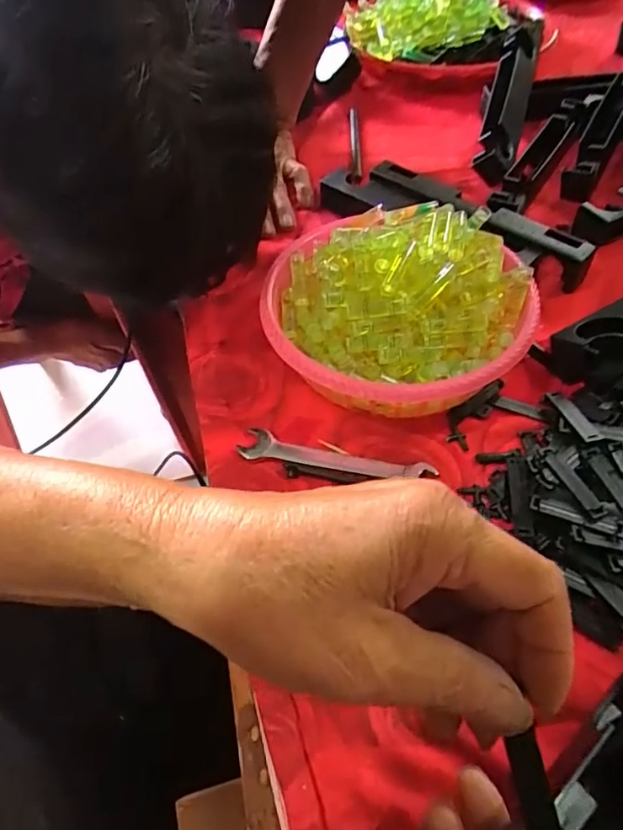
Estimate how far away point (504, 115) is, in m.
0.522
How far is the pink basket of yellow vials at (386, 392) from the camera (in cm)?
36.2
